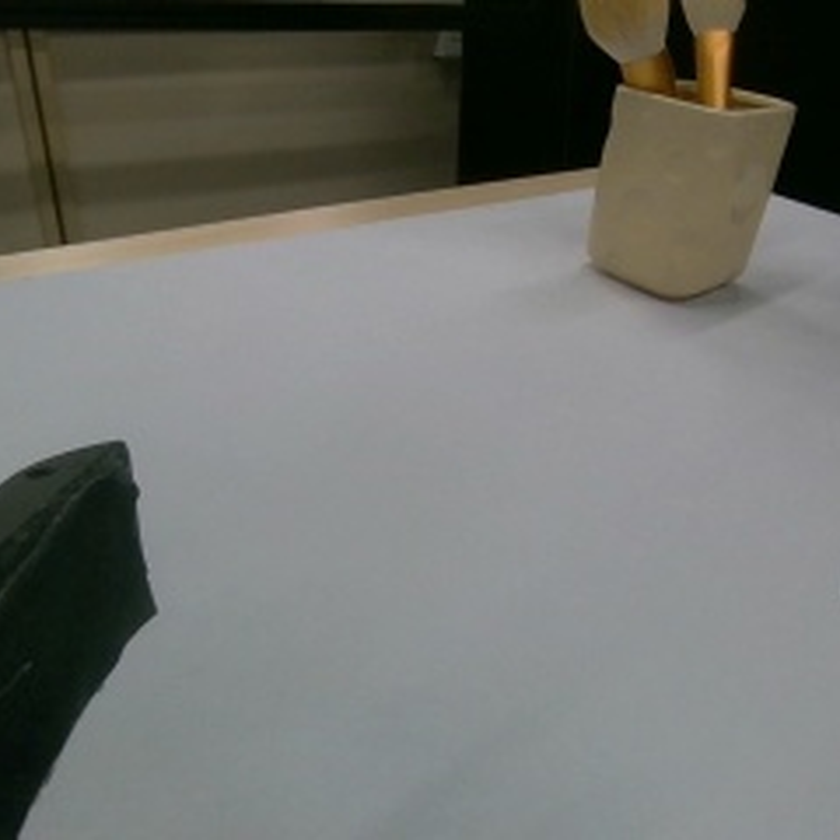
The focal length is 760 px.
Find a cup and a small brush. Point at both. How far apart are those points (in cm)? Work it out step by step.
Cup: pixel (691, 159), depth ≈ 40.2 cm
Small brush: pixel (624, 43), depth ≈ 39.7 cm
Offset across the image ≈ 7.0 cm
Depth offset = 40.2 − 39.7 = 0.5 cm
Straight-line distance = √(offset across the image² + depth offset²) = √(7.0² + 0.5²) = 7.0 cm
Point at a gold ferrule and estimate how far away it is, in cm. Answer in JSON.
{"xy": [715, 40], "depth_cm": 39.7}
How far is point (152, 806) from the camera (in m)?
0.172
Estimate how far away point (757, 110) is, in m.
0.397
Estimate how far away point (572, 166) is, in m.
1.318
